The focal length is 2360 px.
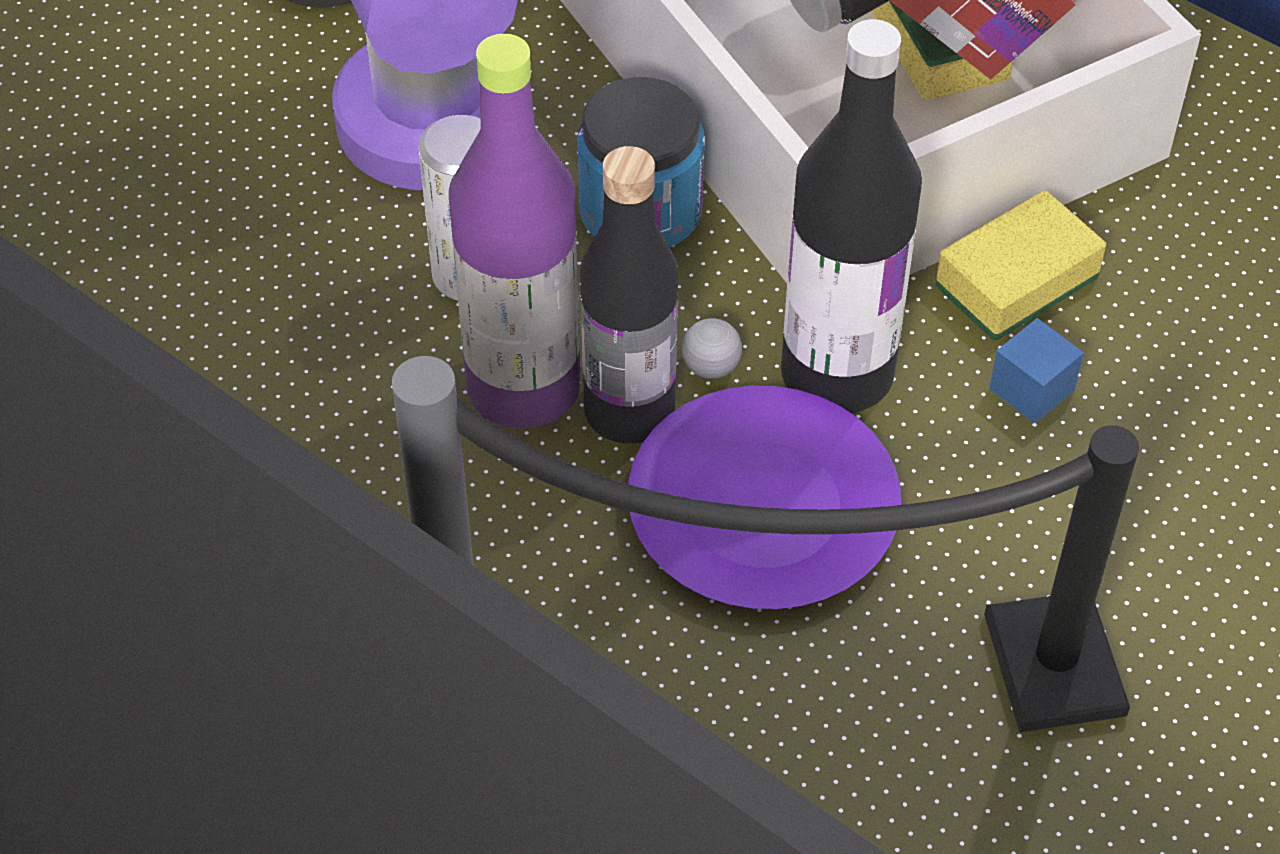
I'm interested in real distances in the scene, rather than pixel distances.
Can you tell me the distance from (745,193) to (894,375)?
0.549ft

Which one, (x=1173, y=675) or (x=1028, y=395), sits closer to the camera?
(x=1173, y=675)

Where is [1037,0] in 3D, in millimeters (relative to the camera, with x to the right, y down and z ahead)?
(274, -294, 1629)

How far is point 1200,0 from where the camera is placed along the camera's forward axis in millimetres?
1983

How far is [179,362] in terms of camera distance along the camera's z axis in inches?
41.19

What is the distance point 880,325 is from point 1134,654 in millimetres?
256

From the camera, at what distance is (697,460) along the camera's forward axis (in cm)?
151.9

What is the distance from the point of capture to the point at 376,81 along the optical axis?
1.644 meters

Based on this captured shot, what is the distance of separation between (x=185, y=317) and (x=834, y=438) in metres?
0.447

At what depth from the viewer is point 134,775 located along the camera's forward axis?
149.0 cm

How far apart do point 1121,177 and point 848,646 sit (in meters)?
0.444

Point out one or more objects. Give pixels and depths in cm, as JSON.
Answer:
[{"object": "cube", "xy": [1036, 370], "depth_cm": 152.0}, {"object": "bottle", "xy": [628, 307], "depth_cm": 142.4}]

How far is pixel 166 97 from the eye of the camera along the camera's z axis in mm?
1723

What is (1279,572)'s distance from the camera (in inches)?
58.08

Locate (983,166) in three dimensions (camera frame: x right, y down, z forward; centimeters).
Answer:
(22.9, -17.3, 157.1)

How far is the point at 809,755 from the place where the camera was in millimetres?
1397

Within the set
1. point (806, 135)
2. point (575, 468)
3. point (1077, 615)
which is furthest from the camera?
point (806, 135)

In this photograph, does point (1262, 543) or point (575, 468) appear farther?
point (1262, 543)
